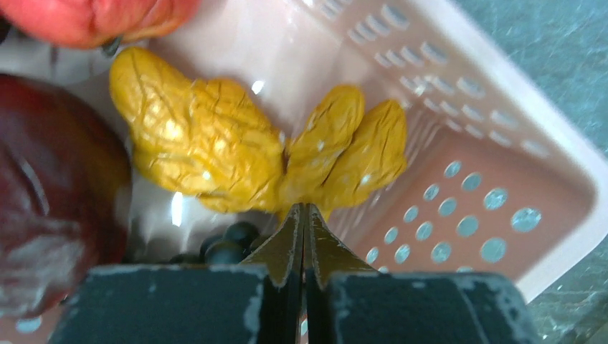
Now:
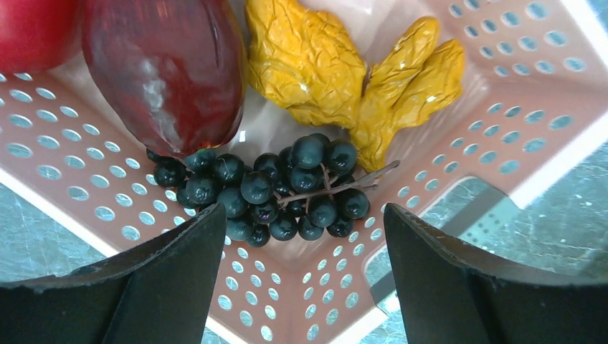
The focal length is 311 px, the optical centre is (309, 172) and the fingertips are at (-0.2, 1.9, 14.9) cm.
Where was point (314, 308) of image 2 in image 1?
out of view
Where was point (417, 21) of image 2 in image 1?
[331, 92]
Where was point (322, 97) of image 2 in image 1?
[230, 185]
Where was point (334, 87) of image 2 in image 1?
[241, 173]
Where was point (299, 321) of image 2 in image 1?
out of view
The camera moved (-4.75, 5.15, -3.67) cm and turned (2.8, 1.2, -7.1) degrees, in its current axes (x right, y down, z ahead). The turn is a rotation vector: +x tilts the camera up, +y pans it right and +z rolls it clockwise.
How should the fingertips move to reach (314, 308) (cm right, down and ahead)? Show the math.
Same point in image 1: out of view, so can't triangulate
Estimated depth ≈ 19.3 cm
Right of the camera = (x - centre x) × depth / focal length = (314 - 309) × 19.3 / 311 = 0.3 cm
Down from the camera = (y - centre y) × depth / focal length = (308 - 172) × 19.3 / 311 = 8.4 cm
From the fingertips = (right, down, depth) - fingertips = (0.3, 8.4, 19.3) - (-0.2, 1.9, 14.9) = (0.5, 6.5, 4.4) cm
Between the fingers? no
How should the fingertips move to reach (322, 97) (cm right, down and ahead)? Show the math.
Same point in image 1: (230, 185)
Lens distortion: small
With the camera's turn undone = (230, 185) rotated by (-2.8, -1.2, 7.1) degrees = (221, 190)
Disparity in x = 221 - 322 = -101 px
Pixels from centre = 221 - 309 = -88 px
Depth = (focal length × move right - pixels from centre × move ahead) / disparity = (311 × (-4.75) - (-88) × (-3.67)) / (-101) = (-1477.25 - 322.96) / (-101) = -1800.21 / (-101) = 17.8 cm
Right of the camera = (x - centre x) × depth / focal length = (322 - 309) × 17.8 / 311 = 0.7 cm
Down from the camera = (y - centre y) × depth / focal length = (97 - 172) × 17.8 / 311 = -4.3 cm
From the fingertips = (right, down, depth) - fingertips = (0.7, -4.3, 17.8) - (-0.2, 1.9, 14.9) = (0.9, -6.2, 2.9) cm
Between the fingers? no
